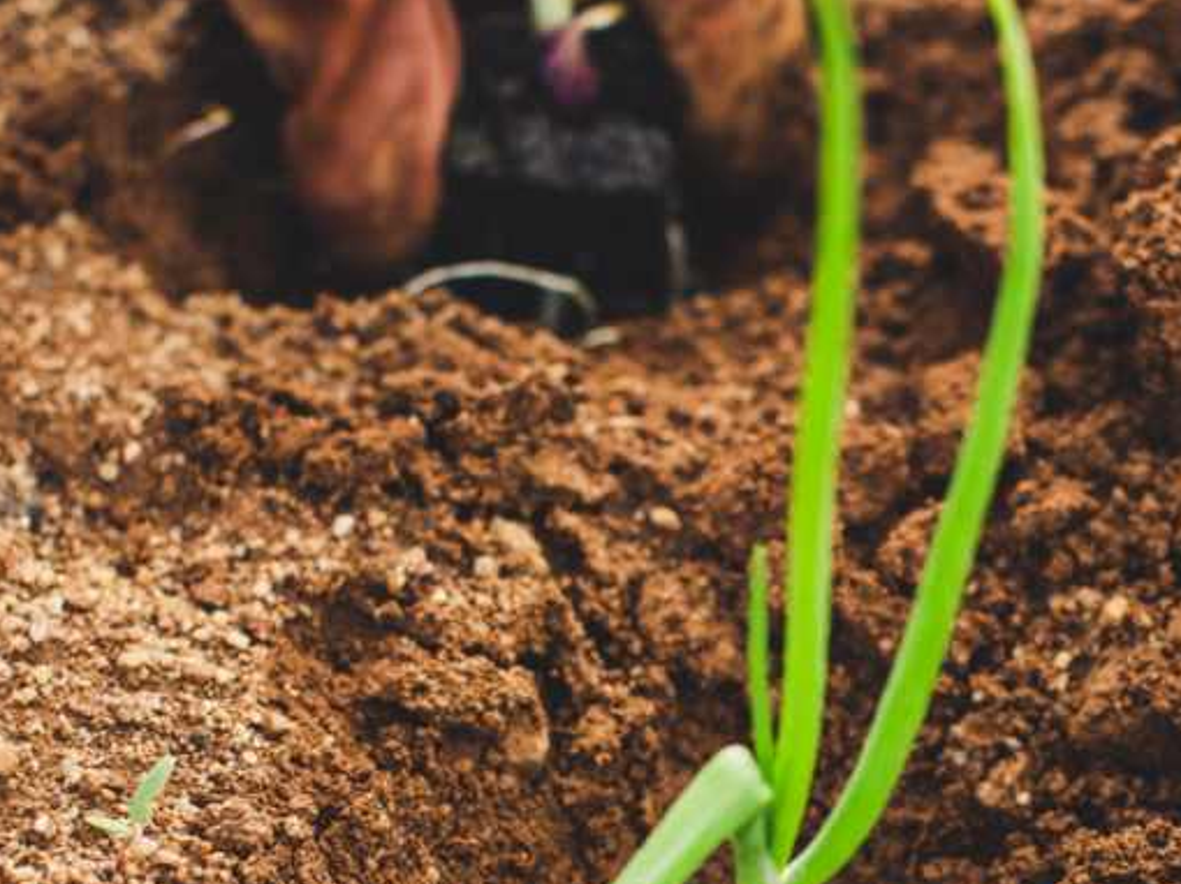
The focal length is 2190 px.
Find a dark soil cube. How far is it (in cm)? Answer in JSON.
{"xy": [563, 179], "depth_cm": 37.5}
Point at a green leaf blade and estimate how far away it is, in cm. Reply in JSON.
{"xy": [964, 475], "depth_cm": 23.8}
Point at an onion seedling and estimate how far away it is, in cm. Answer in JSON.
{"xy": [816, 547], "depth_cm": 24.5}
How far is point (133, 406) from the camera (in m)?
0.337
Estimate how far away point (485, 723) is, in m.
0.309
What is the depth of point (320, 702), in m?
0.310
